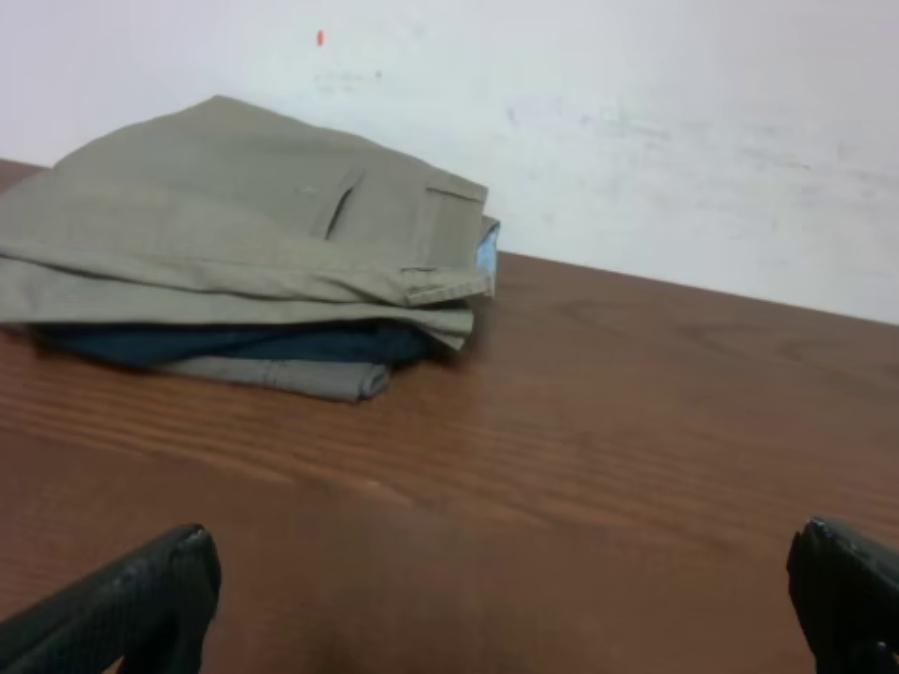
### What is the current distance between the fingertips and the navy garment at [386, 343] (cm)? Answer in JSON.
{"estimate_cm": 29.2}

